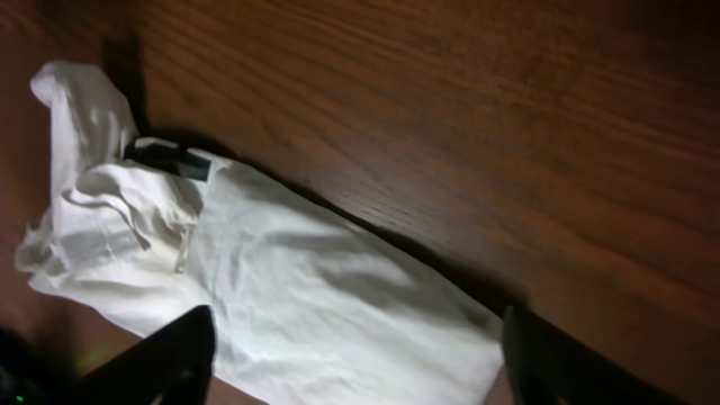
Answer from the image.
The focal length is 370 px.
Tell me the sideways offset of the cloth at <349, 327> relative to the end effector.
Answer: Left: 0.2 inches
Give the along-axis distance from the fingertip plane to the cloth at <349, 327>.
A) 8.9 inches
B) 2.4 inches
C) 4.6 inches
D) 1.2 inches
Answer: C)
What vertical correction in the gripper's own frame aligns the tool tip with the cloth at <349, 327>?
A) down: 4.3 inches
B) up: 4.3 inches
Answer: A)
